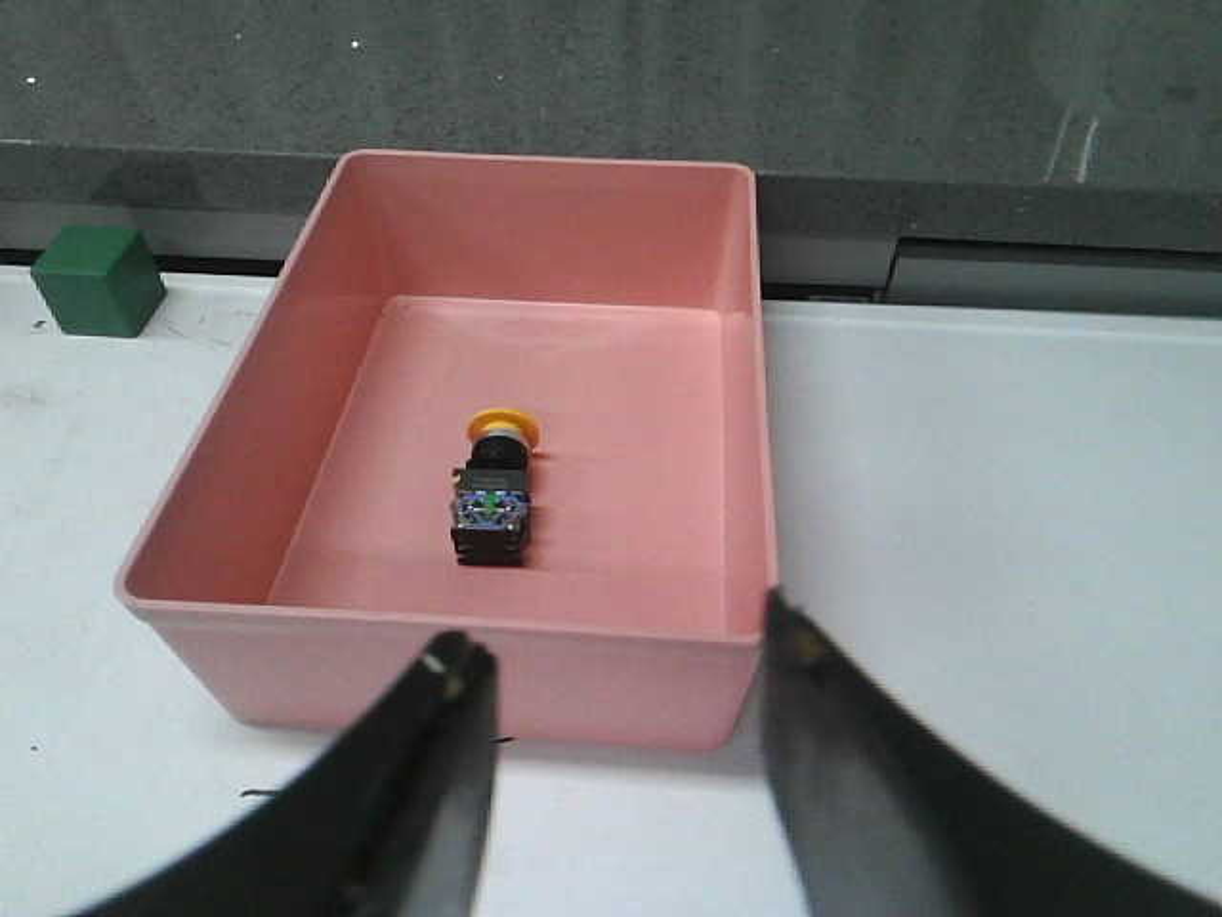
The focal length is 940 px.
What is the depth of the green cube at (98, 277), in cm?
57.1
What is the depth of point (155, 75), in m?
0.628
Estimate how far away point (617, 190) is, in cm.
54.7
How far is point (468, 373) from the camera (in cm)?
56.1
